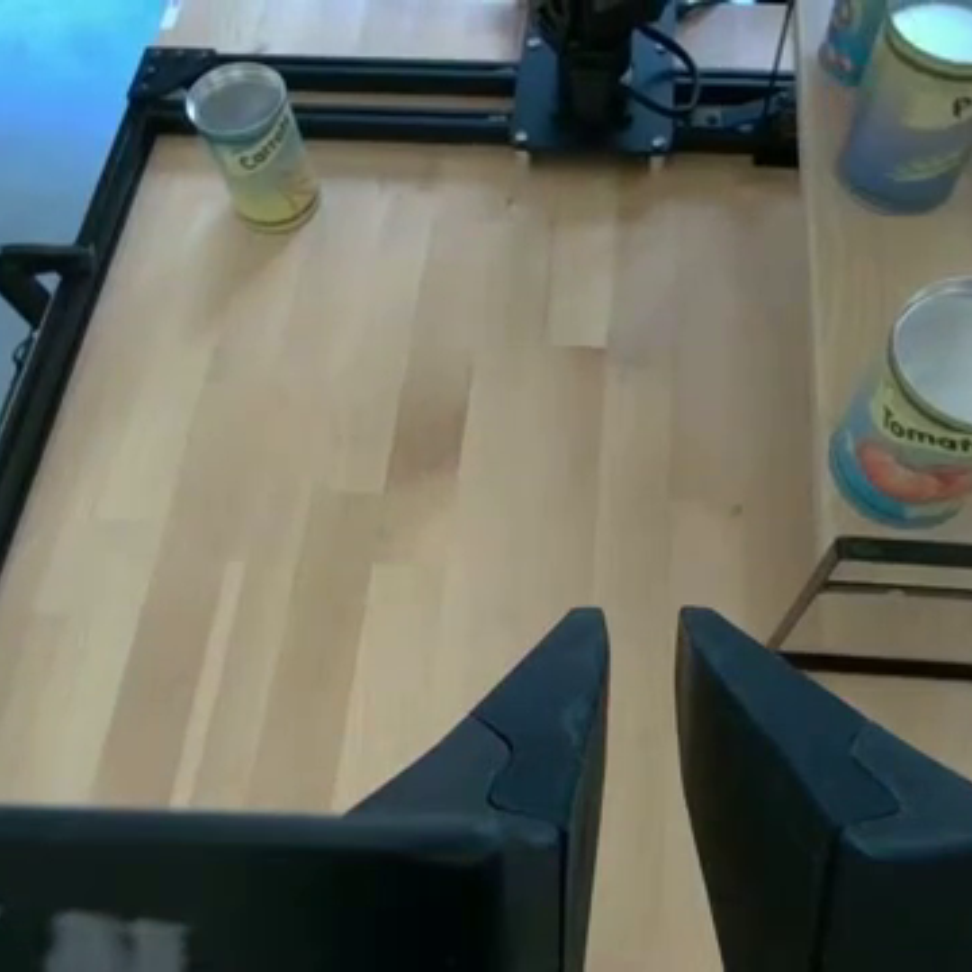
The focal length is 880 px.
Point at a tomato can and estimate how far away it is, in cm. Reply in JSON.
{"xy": [238, 98], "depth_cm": 60.2}
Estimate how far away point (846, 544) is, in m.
0.37
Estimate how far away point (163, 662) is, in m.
0.54
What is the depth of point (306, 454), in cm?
59.4
